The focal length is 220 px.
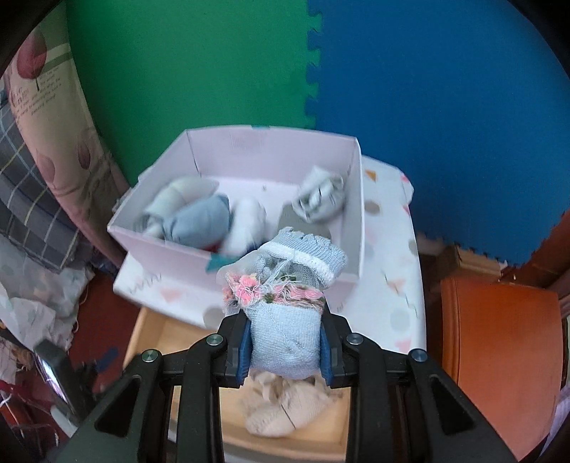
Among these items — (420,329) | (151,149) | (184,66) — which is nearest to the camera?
(420,329)

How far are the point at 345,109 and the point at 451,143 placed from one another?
10.01 inches

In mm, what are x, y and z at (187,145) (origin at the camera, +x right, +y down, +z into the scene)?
(-176, -177, 348)

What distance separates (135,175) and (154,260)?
0.595 m

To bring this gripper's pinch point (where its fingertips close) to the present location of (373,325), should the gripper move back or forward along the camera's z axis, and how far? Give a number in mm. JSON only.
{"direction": "forward", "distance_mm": 132}

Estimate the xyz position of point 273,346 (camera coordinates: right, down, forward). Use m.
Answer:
(-0.004, 0.044, 0.087)

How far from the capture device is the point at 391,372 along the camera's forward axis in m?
0.065

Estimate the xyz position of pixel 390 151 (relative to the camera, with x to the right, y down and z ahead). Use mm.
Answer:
(241, -205, 425)

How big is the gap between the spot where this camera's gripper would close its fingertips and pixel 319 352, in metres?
0.045

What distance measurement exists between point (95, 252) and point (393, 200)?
1.001 meters

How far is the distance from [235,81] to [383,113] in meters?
0.315

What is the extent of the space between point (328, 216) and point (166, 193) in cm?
24.0

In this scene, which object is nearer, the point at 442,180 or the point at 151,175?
the point at 151,175

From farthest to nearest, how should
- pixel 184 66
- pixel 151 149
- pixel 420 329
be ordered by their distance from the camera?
pixel 151 149 → pixel 184 66 → pixel 420 329

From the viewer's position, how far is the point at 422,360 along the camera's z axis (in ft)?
0.202

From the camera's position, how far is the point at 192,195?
31.9 cm

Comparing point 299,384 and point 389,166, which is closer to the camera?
point 299,384

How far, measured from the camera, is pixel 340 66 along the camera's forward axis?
0.997ft

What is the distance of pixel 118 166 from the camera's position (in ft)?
1.927

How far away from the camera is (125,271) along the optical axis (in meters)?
0.306

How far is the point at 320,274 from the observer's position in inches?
4.58

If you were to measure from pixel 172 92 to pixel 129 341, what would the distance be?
86.0 centimetres

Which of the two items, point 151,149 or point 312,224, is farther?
point 151,149

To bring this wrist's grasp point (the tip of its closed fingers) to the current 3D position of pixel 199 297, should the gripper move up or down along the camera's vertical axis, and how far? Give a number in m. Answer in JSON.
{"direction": "down", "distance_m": 0.041}

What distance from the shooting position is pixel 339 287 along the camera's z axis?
19.8 centimetres

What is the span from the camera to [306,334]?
8.9cm

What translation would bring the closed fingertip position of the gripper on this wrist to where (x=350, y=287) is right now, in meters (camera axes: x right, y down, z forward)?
(0.060, 0.005, 0.065)
